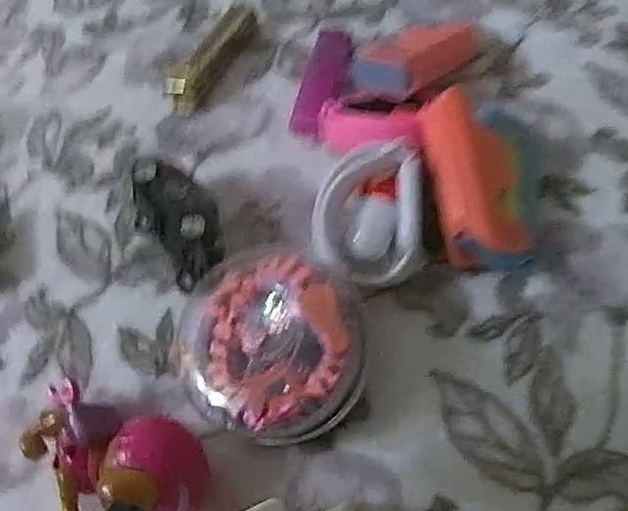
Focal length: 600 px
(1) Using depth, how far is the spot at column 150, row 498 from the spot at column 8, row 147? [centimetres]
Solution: 25.5 centimetres
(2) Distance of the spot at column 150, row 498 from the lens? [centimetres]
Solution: 17.6 centimetres
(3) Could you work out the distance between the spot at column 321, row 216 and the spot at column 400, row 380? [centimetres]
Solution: 6.9 centimetres
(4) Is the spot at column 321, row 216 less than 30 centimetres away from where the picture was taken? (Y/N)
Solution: Y
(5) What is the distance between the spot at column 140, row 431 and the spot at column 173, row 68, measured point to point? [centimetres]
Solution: 22.6 centimetres
